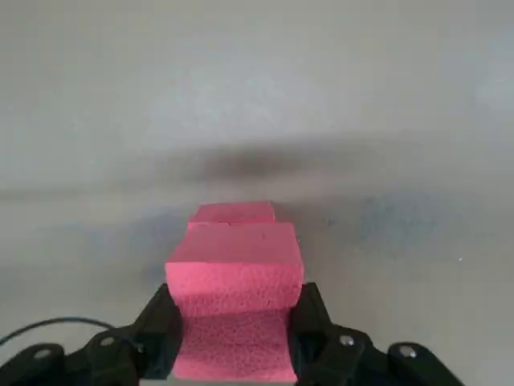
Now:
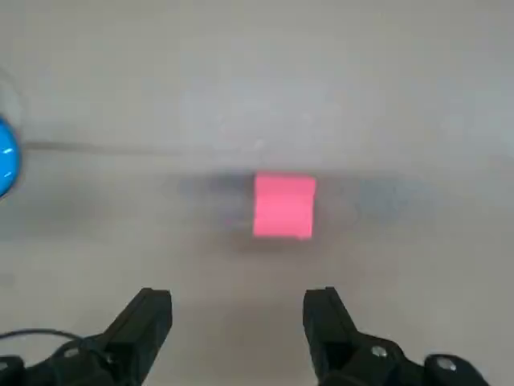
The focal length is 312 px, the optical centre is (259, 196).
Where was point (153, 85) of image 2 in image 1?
[14, 88]
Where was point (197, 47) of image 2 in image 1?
[74, 18]
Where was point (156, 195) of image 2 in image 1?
[52, 257]
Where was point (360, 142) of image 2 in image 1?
[355, 141]
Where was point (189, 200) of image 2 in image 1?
[103, 260]
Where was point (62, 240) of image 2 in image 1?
out of view
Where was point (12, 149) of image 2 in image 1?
out of view
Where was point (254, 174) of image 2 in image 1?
[196, 209]
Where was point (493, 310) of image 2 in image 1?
out of view
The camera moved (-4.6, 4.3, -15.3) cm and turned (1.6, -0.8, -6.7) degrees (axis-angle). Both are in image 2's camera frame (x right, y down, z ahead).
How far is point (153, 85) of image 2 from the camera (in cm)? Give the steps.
Match in image 1: (14, 88)
Lens distortion: small
With the camera's turn undone = (14, 88) rotated by (-1.6, 0.8, 6.7) degrees = (37, 72)
Disparity in x = 37 − 153 = -116 px
Pixels from centre = 37 − 259 = -222 px
Depth = (focal length × move right − pixels from centre × move ahead) / disparity = (312 × (-4.6) − (-222) × (-15.3)) / (-116) = (-1435.2 − 3396.6) / (-116) = -4831.8 / (-116) = 41.7 cm
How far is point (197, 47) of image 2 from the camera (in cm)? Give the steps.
Match in image 1: (74, 18)
Lens distortion: small
With the camera's turn undone = (74, 18) rotated by (-1.6, 0.8, 6.7) degrees = (104, 11)
Disparity in x = 104 − 197 = -93 px
Pixels from centre = 104 − 259 = -155 px
Depth = (focal length × move right − pixels from centre × move ahead) / disparity = (312 × (-4.6) − (-155) × (-15.3)) / (-93) = (-1435.2 − 2371.5) / (-93) = -3806.7 / (-93) = 40.9 cm
